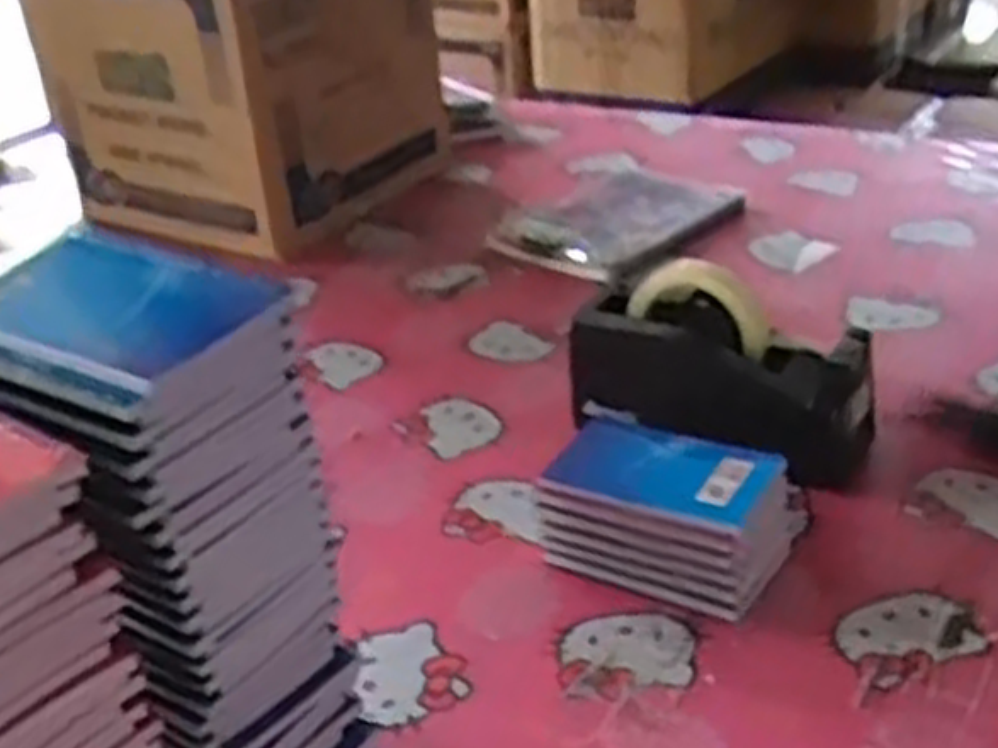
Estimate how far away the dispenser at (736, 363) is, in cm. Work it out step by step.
Edge pixels: (570, 330), (876, 414)
Actual span: about 21.5 cm
Span in the image = sqrt((876 - 570)^2 + (414 - 330)^2) = 317 px
Focal length: about 1290 px
Depth = focal length * actual span / span in the image = 1290 * 21.5 / 317 = 87.5 cm
